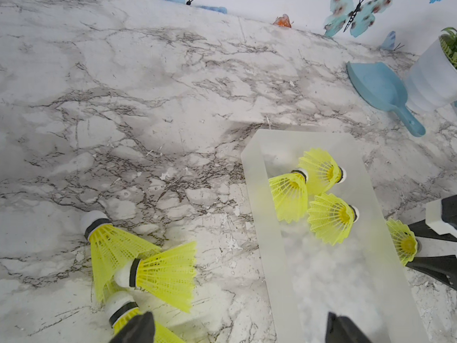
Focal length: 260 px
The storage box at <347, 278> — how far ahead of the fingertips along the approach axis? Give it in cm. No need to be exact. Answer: 20 centimetres
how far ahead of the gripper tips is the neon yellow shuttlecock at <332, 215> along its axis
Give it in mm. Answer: 236 millimetres
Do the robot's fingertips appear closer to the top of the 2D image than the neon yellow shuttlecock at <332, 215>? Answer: no
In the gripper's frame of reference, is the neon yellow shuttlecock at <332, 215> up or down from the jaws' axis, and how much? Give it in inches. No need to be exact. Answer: down: 5 inches
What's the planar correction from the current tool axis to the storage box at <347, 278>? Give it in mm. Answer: right: 152 millimetres; down: 195 millimetres
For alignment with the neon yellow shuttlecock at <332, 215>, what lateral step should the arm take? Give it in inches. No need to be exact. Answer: right: 5 inches
